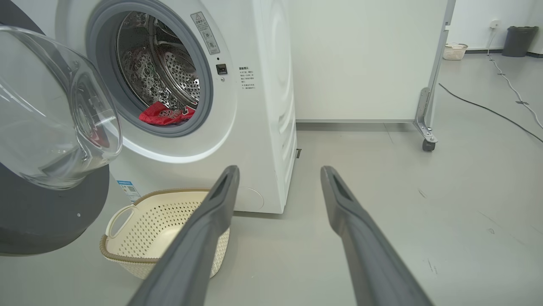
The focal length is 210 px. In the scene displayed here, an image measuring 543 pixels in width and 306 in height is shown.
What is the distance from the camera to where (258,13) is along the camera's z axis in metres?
0.377

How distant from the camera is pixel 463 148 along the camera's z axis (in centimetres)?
87.4

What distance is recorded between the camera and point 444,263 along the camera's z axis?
1.627ft

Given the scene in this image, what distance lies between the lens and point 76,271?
600 millimetres

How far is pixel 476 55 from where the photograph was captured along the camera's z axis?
2239 millimetres

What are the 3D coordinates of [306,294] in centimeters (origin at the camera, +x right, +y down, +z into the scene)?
(8.3, 29.5, 48.2)

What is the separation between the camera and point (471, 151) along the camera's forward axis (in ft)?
2.777

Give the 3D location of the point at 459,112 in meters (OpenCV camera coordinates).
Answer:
(1.092, -0.322, 1.158)

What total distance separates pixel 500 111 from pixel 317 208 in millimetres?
1295

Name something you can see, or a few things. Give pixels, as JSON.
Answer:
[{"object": "dark bin", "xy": [515, 40]}]

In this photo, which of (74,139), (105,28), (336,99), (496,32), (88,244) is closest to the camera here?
(74,139)

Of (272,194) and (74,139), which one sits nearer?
(74,139)

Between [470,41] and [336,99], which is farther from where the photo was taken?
[470,41]

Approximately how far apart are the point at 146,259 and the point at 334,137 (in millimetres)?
962

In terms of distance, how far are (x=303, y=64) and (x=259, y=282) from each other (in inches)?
34.25

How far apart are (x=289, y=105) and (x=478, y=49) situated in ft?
9.454

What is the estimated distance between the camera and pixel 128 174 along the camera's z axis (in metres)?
0.688

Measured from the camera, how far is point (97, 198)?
376 millimetres
